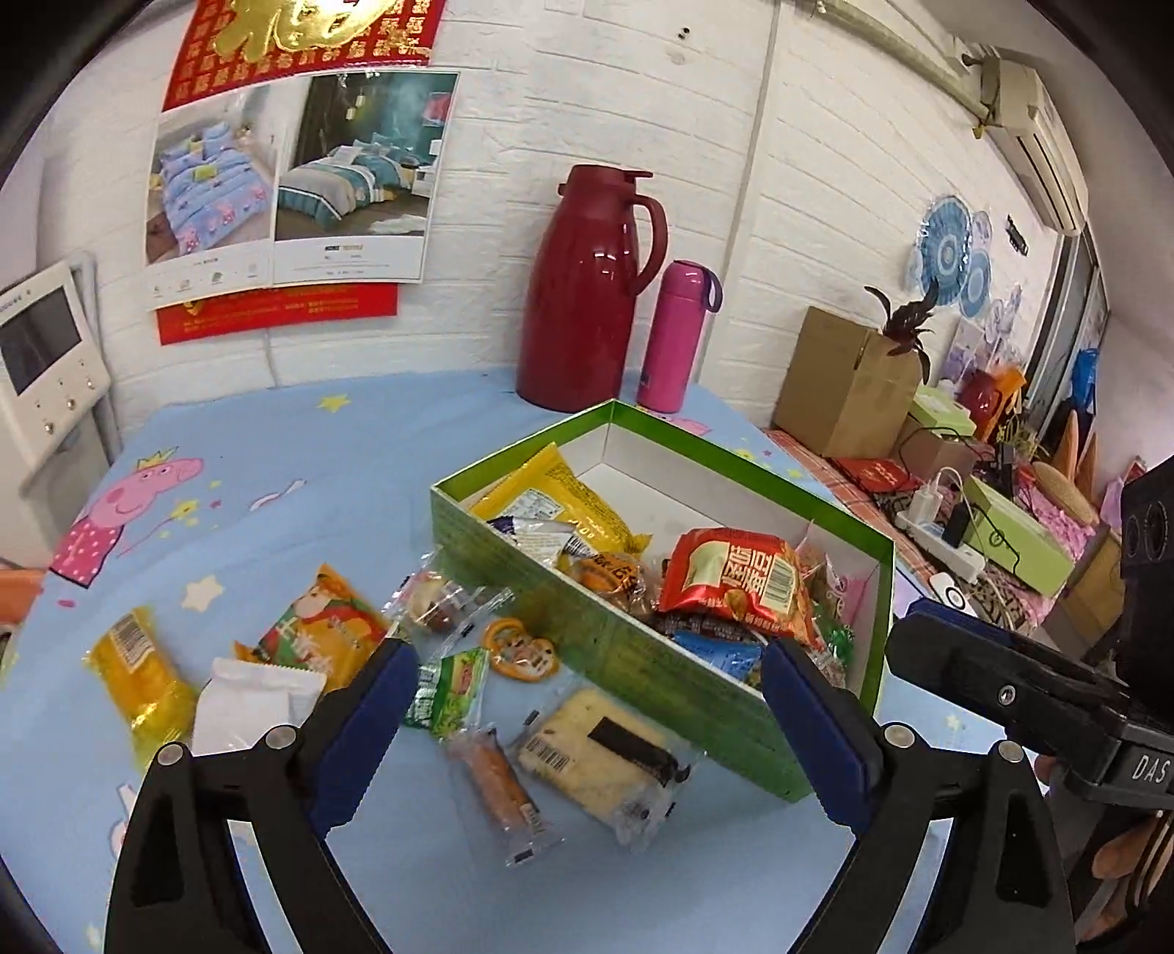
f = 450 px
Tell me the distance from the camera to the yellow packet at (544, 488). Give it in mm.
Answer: 315 mm.
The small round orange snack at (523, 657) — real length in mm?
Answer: 45 mm.
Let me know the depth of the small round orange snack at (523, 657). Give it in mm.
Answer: 242 mm.
